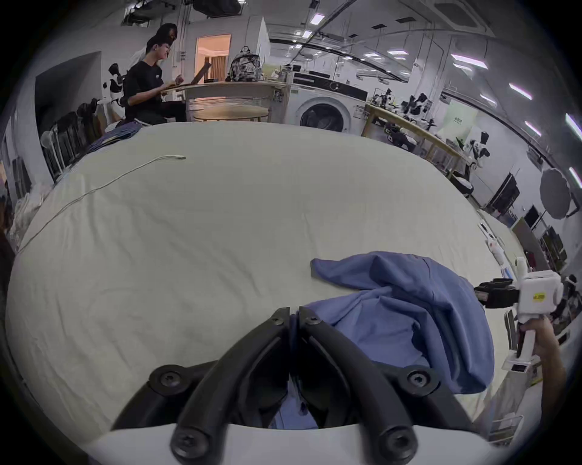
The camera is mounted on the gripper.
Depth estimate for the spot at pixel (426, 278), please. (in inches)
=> ~7.3 inches.
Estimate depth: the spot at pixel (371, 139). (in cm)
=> ~79.9 centimeters.
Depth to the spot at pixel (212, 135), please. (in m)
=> ~0.492 meters.
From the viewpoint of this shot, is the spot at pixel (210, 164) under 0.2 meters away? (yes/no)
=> No.
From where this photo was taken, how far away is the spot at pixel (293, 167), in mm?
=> ~405 millimeters.
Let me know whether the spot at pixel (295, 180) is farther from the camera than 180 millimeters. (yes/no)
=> Yes.
